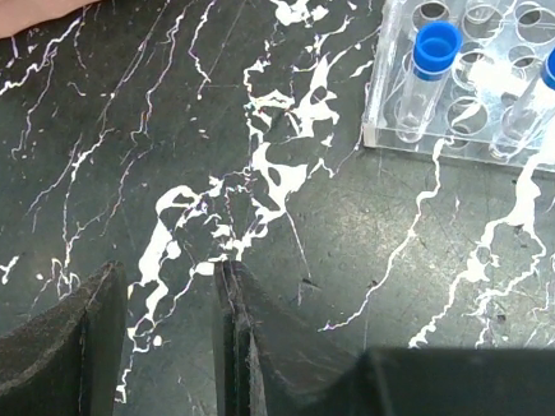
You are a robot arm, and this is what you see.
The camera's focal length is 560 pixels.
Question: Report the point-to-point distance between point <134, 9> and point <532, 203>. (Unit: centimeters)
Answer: 21.1

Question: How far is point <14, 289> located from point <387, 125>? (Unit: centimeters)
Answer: 19.9

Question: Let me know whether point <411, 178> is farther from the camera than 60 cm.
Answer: No.

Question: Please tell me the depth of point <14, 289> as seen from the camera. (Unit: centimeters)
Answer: 27.1

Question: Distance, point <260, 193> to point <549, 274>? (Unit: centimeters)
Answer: 12.2

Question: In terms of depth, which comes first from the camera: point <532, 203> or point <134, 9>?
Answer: point <532, 203>

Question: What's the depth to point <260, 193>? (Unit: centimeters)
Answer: 26.0

